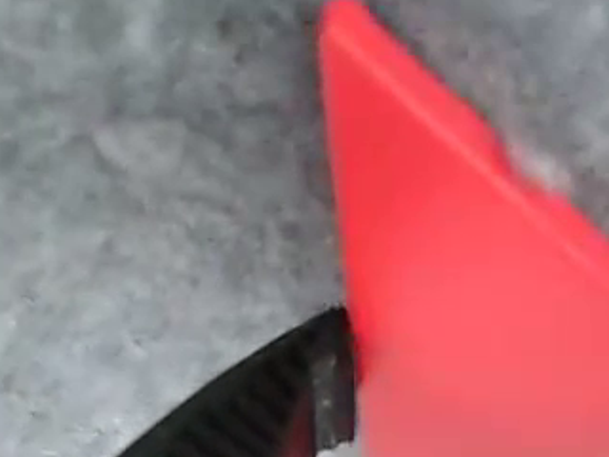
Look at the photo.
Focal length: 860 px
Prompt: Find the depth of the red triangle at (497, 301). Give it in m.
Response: About 0.107 m.

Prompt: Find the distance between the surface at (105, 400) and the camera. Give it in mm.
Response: 153 mm, roughly.

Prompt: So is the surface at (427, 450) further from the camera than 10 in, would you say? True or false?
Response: false

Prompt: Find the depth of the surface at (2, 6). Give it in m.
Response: Somewhere near 0.110 m.

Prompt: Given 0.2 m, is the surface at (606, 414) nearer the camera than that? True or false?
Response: true

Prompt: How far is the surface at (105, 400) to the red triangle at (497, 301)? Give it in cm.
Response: 7.7 cm

